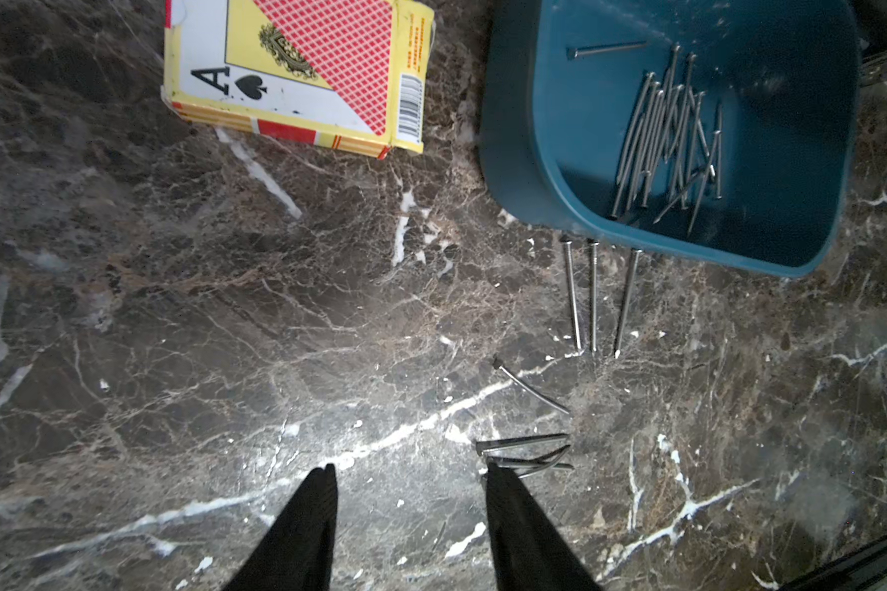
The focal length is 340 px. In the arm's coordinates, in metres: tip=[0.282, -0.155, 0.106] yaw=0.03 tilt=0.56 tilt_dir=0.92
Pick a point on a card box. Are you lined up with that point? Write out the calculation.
Card box: pixel (300, 73)
Going straight down, the gripper lands at: (351, 385)
Error right in the image ≈ -0.024 m
Error up in the image ≈ 0.137 m
Image right, in the arm's axes = (cos(yaw), sin(yaw)) = (cos(0.03), sin(0.03)) = (1.000, 0.030)
Image up, in the arm's axes = (-sin(yaw), cos(yaw)) = (-0.030, 1.000)
Move = error right × image right + error up × image up = -0.024 × (1.000, 0.030) + 0.137 × (-0.030, 1.000) = (-0.028, 0.136) m
Target = tip + move = (0.282, -0.155) + (-0.028, 0.136) = (0.254, -0.019) m
Length of the move = √((-0.028)² + 0.136²) = 0.139 m
Lined up (within 0.02 m)? 0.139 ≥ 0.02, so no
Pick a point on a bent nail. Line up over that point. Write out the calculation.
Bent nail: pixel (527, 388)
Going straight down, the gripper lands at: (351, 385)
Error right in the image ≈ 0.114 m
Error up in the image ≈ -0.013 m
Image right, in the arm's axes = (cos(yaw), sin(yaw)) = (cos(0.03), sin(0.03)) = (1.000, 0.030)
Image up, in the arm's axes = (-sin(yaw), cos(yaw)) = (-0.030, 1.000)
Move = error right × image right + error up × image up = 0.114 × (1.000, 0.030) + (-0.013) × (-0.030, 1.000) = (0.114, -0.010) m
Target = tip + move = (0.282, -0.155) + (0.114, -0.010) = (0.396, -0.165) m
Length of the move = √(0.114² + (-0.010)²) = 0.114 m
Already lined up (within 0.02 m)? 0.114 ≥ 0.02, so no
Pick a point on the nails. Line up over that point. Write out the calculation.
Nails: pixel (670, 130)
Going straight down, the gripper lands at: (351, 385)
Error right in the image ≈ 0.234 m
Error up in the image ≈ 0.152 m
Image right, in the arm's axes = (cos(yaw), sin(yaw)) = (cos(0.03), sin(0.03)) = (1.000, 0.030)
Image up, in the arm's axes = (-sin(yaw), cos(yaw)) = (-0.030, 1.000)
Move = error right × image right + error up × image up = 0.234 × (1.000, 0.030) + 0.152 × (-0.030, 1.000) = (0.229, 0.159) m
Target = tip + move = (0.282, -0.155) + (0.229, 0.159) = (0.511, 0.004) m
Length of the move = √(0.229² + 0.159²) = 0.279 m
Already lined up (within 0.02 m)? 0.279 ≥ 0.02, so no
